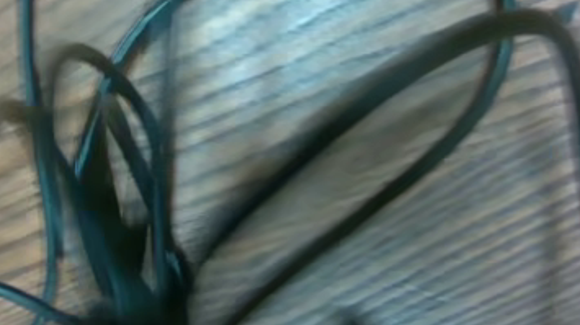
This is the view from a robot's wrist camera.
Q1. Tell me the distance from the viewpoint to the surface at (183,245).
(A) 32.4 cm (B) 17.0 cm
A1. B

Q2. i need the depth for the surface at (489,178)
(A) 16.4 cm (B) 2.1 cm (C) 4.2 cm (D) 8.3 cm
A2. A

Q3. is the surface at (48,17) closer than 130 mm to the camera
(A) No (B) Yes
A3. A

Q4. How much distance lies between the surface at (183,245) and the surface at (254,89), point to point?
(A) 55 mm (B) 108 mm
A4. A

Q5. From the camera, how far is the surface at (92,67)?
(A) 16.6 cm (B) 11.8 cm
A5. A

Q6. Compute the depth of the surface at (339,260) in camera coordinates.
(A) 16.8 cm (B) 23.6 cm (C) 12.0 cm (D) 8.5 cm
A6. A

